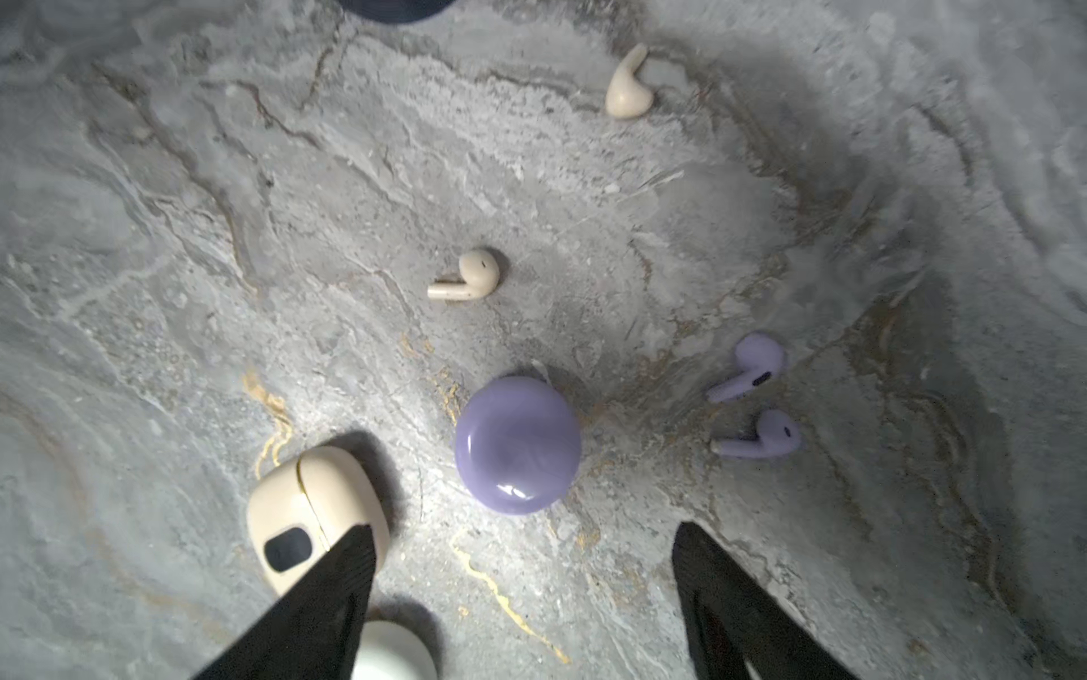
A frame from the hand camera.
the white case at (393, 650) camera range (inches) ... 5.8
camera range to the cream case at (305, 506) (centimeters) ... 13.9
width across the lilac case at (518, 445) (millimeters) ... 50
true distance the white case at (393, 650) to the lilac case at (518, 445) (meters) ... 0.089
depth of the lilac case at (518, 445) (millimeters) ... 147
